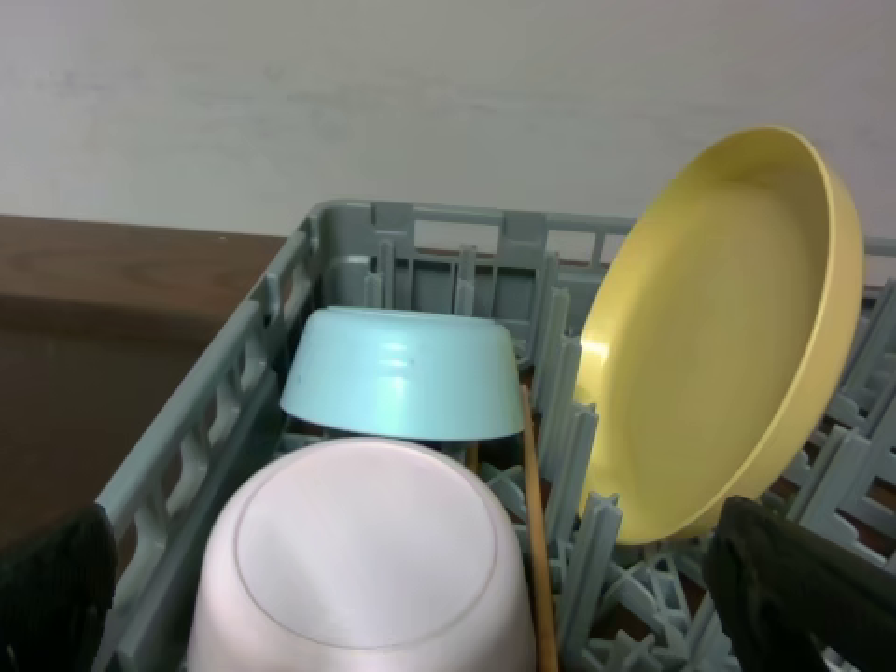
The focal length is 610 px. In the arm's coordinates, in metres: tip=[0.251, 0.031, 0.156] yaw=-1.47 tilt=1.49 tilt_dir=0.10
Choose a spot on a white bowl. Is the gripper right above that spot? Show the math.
White bowl: at (363, 575)
Spot straight below the gripper: below the image
Offset right in the image ≈ -0.011 m
Offset up in the image ≈ 0.052 m
Image right, in the arm's axes = (cos(yaw), sin(yaw)) = (cos(-1.47), sin(-1.47)) = (0.101, -0.995)
Image up, in the arm's axes = (-sin(yaw), cos(yaw)) = (0.995, 0.101)
Move = offset right · image right + offset up · image up = -0.011 · (0.101, -0.995) + 0.052 · (0.995, 0.101) = (0.051, 0.016) m
New position = tip + move = (0.251, 0.031) + (0.051, 0.016) = (0.302, 0.047) m
Distance to move = √(0.051² + 0.016²) = 0.053 m
Lined up (within 0.02 m)? 0.053 ≥ 0.02, so no
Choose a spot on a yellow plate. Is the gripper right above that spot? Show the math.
Yellow plate: at (725, 314)
Spot straight below the gripper: below the image
Offset right in the image ≈ 0.142 m
Offset up in the image ≈ 0.171 m
Image right, in the arm's axes = (cos(yaw), sin(yaw)) = (cos(-1.47), sin(-1.47)) = (0.101, -0.995)
Image up, in the arm's axes = (-sin(yaw), cos(yaw)) = (0.995, 0.101)
Move = offset right · image right + offset up · image up = 0.142 · (0.101, -0.995) + 0.171 · (0.995, 0.101) = (0.184, -0.124) m
New position = tip + move = (0.251, 0.031) + (0.184, -0.124) = (0.435, -0.093) m
Distance to move = √(0.184² + (-0.124)²) = 0.222 m
Lined up (within 0.02 m)? 0.222 ≥ 0.02, so no
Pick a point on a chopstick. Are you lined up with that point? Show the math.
Chopstick: at (542, 581)
Spot straight below the gripper: below the image
Offset right in the image ≈ 0.061 m
Offset up in the image ≈ 0.110 m
Image right, in the arm's axes = (cos(yaw), sin(yaw)) = (cos(-1.47), sin(-1.47)) = (0.101, -0.995)
Image up, in the arm's axes = (-sin(yaw), cos(yaw)) = (0.995, 0.101)
Move = offset right · image right + offset up · image up = 0.061 · (0.101, -0.995) + 0.110 · (0.995, 0.101) = (0.116, -0.050) m
New position = tip + move = (0.251, 0.031) + (0.116, -0.050) = (0.367, -0.019) m
Distance to move = √(0.116² + (-0.050)²) = 0.126 m
Lined up (within 0.02 m)? 0.126 ≥ 0.02, so no
